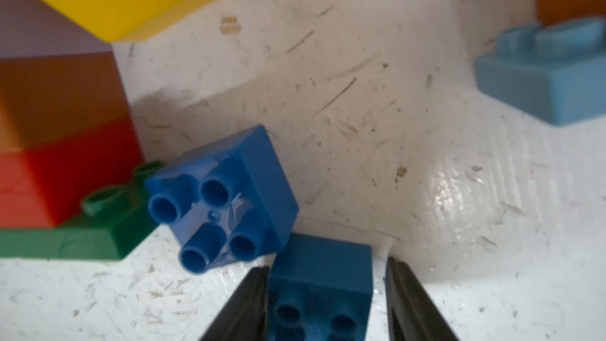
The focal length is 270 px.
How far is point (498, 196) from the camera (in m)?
0.088
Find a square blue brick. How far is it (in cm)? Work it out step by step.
Position in the image: (320, 290)
Edges: (267, 295), (369, 312)
Apparent size = sqrt((369 - 267)^2 + (312 - 295)^2) = 103 px
Real size: about 3.2 cm
Distance = focal length * real size / apparent size = 270 * 3.2 / 103 = 8.4 cm
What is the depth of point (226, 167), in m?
0.068
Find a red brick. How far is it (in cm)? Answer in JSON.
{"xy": [21, 187], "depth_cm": 6.3}
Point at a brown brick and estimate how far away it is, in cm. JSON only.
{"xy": [21, 96], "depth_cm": 6.2}
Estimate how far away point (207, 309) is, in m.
0.117
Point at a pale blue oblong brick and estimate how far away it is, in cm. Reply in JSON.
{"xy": [579, 84], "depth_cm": 4.8}
